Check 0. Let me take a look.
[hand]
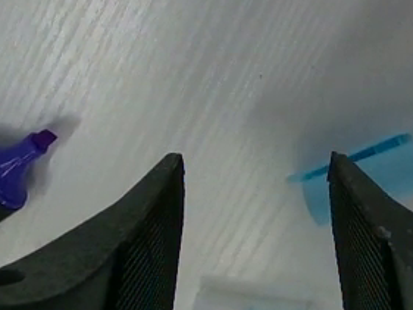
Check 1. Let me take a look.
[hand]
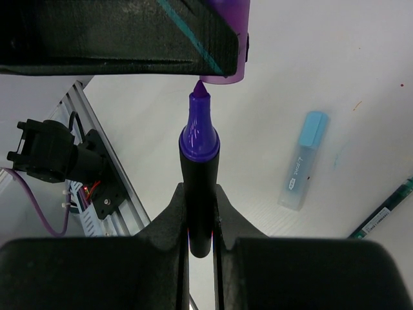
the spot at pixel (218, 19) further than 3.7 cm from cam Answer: Yes.
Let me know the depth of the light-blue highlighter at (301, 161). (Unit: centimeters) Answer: 28.5 cm.
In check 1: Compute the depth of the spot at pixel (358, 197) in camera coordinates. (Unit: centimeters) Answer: 25.5 cm.
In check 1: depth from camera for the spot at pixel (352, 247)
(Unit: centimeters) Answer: 3.4 cm.
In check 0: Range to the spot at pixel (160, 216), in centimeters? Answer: 11.3 cm.
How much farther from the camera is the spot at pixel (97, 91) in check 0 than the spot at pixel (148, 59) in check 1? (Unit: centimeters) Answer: 10.6 cm.
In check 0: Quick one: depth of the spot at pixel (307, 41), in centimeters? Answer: 17.0 cm.
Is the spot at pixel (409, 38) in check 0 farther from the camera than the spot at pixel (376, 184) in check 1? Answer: No.
